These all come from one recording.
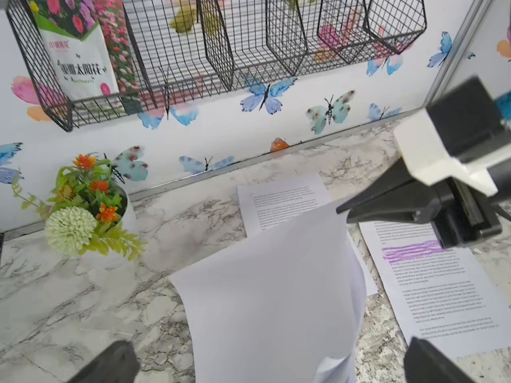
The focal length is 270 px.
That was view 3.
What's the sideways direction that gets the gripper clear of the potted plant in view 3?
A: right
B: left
A: right
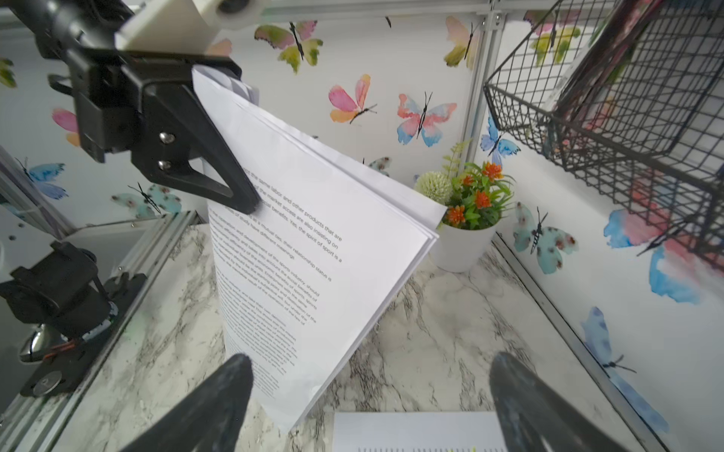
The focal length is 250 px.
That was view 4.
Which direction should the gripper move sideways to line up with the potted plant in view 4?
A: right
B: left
A: right
